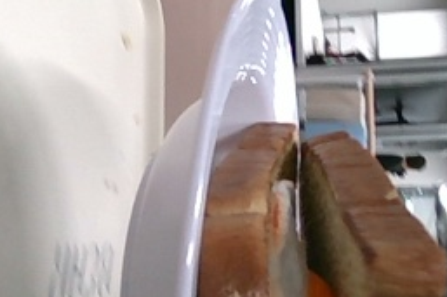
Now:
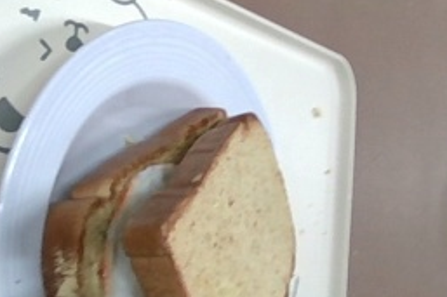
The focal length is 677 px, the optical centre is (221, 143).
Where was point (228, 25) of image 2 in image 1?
out of view
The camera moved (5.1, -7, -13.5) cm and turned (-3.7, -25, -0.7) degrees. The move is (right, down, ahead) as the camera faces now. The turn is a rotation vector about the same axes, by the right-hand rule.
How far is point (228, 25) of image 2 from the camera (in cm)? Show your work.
Same point in image 1: out of view, so can't triangulate
Depth by eye ≈ 44.9 cm
